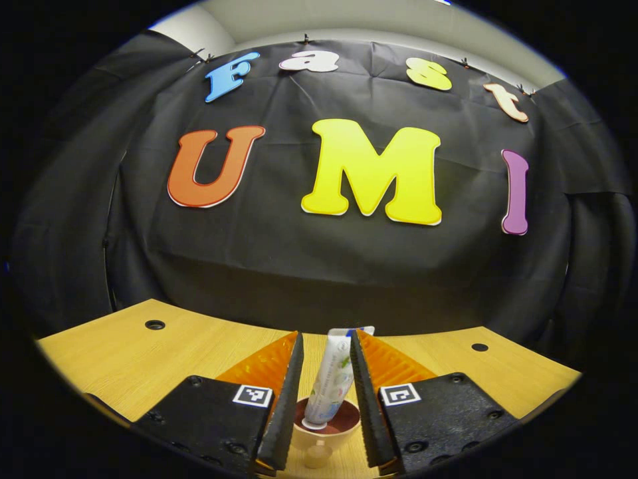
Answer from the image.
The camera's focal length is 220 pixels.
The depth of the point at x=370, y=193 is 18.7 in.
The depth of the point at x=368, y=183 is 18.7 in.
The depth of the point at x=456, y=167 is 18.2 in.
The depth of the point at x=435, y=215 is 18.3 in.
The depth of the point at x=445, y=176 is 18.2 in.
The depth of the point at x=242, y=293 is 18.7 in.
